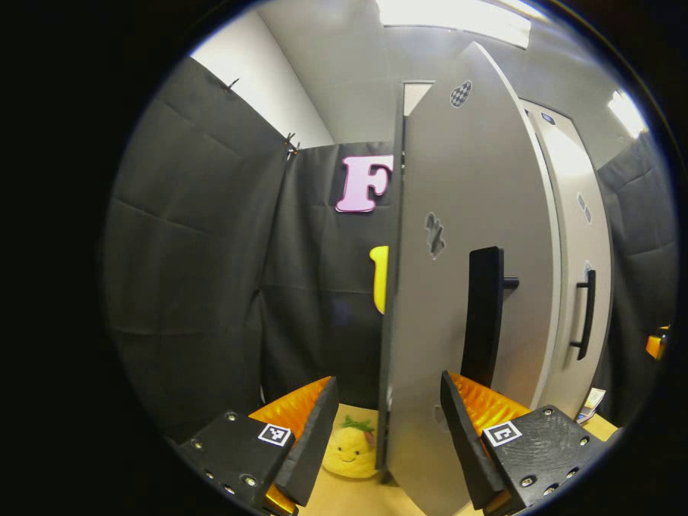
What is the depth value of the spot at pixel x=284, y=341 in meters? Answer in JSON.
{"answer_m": 1.176}

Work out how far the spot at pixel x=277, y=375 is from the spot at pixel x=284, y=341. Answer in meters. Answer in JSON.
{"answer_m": 0.244}

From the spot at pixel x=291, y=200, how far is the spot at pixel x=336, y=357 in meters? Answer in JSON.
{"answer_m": 0.968}

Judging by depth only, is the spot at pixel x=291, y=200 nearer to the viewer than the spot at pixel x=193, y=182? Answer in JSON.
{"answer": false}

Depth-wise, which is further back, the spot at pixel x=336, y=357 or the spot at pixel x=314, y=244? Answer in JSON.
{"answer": "spot at pixel x=314, y=244"}

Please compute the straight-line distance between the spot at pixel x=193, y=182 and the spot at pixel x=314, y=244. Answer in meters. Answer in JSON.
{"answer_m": 0.701}

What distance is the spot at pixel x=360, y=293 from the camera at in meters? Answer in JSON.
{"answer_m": 1.075}

